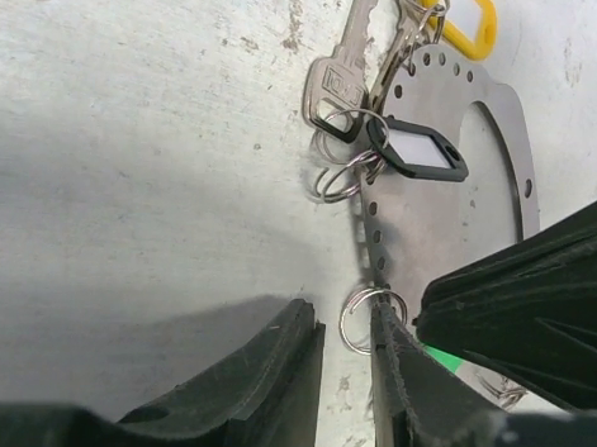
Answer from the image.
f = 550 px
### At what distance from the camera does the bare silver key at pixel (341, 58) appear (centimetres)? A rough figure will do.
~16 cm

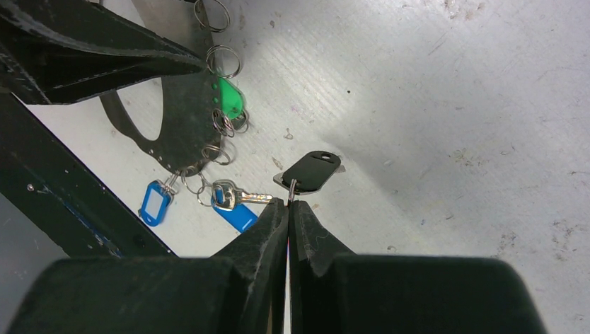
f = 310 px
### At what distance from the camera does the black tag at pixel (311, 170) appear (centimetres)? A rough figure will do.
~17 cm

